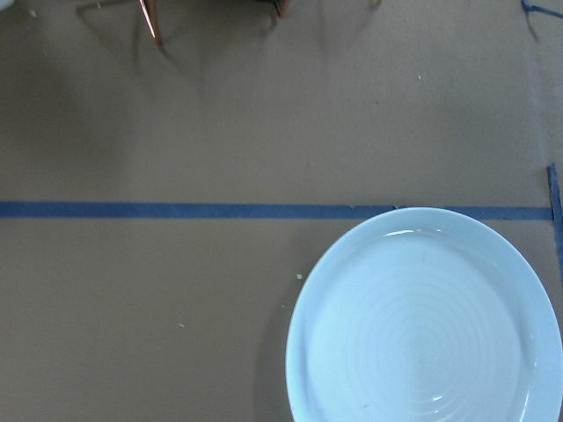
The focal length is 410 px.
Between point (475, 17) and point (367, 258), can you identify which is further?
point (475, 17)

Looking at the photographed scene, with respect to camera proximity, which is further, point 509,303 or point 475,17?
point 475,17

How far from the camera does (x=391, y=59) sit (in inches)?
11.98

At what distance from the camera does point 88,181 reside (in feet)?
0.798

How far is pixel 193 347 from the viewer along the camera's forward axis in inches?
9.40

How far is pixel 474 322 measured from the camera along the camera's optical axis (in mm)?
276

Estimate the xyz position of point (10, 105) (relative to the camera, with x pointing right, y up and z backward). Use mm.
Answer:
(-161, 64, -242)

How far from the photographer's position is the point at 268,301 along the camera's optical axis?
25.3cm

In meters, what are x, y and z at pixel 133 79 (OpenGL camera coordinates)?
(-0.094, 0.085, -0.260)

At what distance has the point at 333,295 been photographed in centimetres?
26.0

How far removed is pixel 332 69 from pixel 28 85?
19.6 cm

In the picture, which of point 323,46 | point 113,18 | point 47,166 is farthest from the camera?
point 323,46

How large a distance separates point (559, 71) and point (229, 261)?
1.027ft

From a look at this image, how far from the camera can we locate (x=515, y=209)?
304 millimetres

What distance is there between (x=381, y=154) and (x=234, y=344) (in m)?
0.161

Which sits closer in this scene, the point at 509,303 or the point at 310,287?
the point at 310,287

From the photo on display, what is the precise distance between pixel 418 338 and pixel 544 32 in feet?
0.915

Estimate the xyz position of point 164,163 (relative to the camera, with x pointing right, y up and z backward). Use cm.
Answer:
(-7.3, 3.1, -25.5)

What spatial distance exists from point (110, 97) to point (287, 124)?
113mm

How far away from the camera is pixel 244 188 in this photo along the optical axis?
263 millimetres

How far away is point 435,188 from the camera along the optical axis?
292 millimetres

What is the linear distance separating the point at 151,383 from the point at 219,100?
0.178 meters

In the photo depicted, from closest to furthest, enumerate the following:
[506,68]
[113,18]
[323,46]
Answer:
1. [113,18]
2. [323,46]
3. [506,68]
